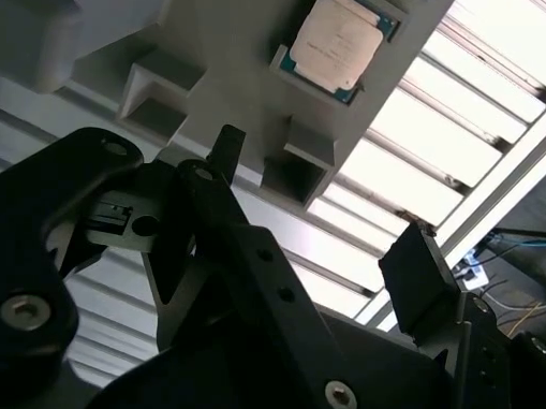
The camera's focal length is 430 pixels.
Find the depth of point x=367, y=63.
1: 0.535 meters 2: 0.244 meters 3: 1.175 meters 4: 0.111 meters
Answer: 2
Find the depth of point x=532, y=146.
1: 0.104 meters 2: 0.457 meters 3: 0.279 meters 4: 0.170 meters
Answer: 3
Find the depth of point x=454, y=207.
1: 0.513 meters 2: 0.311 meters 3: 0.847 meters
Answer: 2
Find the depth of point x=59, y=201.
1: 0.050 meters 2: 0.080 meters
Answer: 2
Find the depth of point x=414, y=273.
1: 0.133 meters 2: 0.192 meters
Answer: 1
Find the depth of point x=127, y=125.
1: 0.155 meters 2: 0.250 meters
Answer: 2
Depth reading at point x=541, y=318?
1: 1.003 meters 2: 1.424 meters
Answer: 2
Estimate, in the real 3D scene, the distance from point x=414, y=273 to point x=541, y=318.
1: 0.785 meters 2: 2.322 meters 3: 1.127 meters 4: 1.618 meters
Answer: 4
